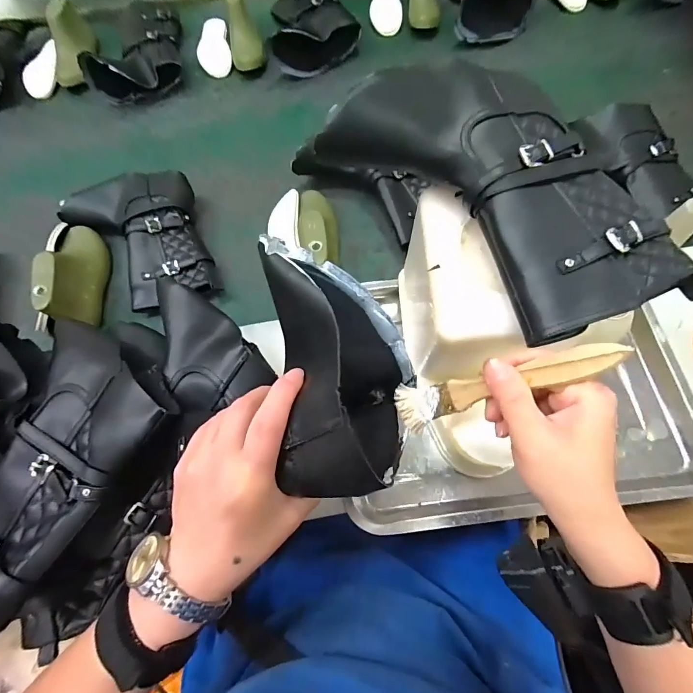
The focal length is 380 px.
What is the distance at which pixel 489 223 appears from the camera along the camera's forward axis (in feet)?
0.95

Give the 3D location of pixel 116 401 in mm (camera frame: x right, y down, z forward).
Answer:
(-196, 48, 330)

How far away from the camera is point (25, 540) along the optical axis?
302mm

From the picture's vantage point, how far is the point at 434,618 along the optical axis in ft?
1.24

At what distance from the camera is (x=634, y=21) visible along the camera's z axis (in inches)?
31.65

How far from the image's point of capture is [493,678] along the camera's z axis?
1.125ft

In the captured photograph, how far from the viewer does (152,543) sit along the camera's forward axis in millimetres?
234

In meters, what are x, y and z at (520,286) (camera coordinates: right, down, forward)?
(0.125, -0.043, 0.276)

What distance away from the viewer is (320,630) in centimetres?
36.1

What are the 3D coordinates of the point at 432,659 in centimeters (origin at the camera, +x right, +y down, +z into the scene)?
(8.0, 29.0, 34.1)

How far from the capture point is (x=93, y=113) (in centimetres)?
76.0

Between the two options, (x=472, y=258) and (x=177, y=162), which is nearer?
(x=472, y=258)

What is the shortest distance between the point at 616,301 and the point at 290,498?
9.83 inches

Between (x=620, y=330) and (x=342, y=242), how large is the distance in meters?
0.39

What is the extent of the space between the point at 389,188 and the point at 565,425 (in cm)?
47.3

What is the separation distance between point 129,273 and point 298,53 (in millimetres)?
525

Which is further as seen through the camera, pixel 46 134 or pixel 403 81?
pixel 46 134

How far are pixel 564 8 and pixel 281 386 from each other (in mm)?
1047

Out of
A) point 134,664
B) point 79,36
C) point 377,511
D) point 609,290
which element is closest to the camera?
point 134,664

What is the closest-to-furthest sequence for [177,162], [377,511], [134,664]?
[134,664], [377,511], [177,162]

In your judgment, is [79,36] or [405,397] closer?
[405,397]

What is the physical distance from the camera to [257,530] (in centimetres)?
22.8

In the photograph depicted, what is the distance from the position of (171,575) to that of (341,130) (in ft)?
1.07
